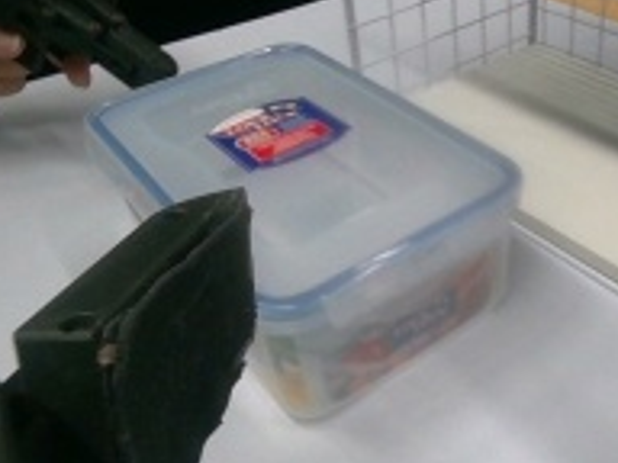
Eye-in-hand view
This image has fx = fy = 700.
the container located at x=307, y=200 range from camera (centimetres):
27
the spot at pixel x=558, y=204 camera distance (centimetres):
33
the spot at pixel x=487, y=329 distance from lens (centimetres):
29
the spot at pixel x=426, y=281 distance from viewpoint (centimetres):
26
